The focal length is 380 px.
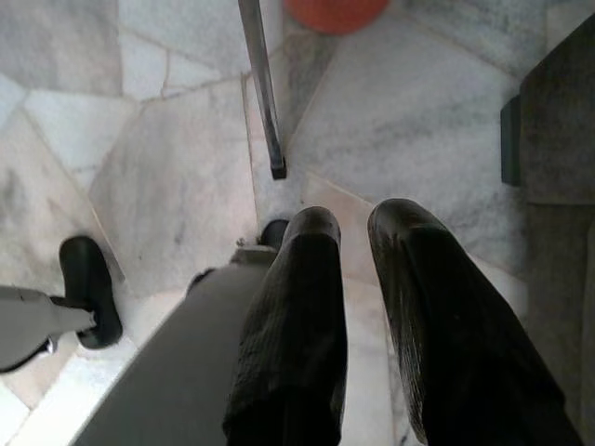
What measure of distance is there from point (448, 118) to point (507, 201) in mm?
167

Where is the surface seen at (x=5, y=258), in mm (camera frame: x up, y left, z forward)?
(-68, 507, 641)

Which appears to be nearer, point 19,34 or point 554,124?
point 554,124

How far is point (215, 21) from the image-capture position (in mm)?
607

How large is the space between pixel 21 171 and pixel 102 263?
0.207 m

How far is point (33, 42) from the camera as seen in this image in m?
0.617

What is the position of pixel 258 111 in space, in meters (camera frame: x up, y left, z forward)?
(0.175, 0.068, 0.615)

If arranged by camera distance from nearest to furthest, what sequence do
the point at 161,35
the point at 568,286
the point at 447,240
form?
1. the point at 447,240
2. the point at 568,286
3. the point at 161,35

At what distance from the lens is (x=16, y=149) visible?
629 mm

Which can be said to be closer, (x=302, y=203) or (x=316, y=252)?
(x=316, y=252)

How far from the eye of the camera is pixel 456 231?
2.059ft

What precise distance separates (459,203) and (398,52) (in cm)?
26.4

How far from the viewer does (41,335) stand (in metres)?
0.465

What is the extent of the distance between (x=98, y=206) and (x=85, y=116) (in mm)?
151

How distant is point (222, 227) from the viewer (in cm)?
62.9

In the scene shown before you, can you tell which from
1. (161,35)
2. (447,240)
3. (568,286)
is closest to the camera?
(447,240)

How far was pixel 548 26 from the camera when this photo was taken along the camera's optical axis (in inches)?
23.82

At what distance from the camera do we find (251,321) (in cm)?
6.3

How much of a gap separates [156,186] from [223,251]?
0.511 ft

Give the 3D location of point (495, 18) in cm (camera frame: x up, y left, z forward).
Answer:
(32.3, -31.2, 60.4)

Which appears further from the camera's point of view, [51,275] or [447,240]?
[51,275]

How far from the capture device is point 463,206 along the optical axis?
0.621 meters

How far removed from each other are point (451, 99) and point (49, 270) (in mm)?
732
